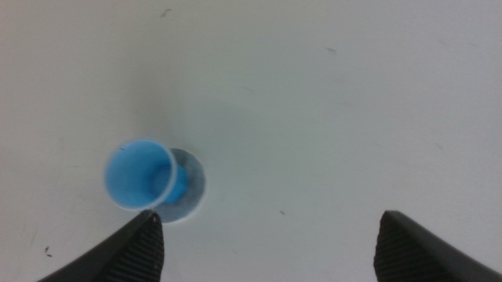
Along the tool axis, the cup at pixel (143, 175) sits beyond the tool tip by twenty-six centimetres.
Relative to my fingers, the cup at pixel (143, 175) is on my left.
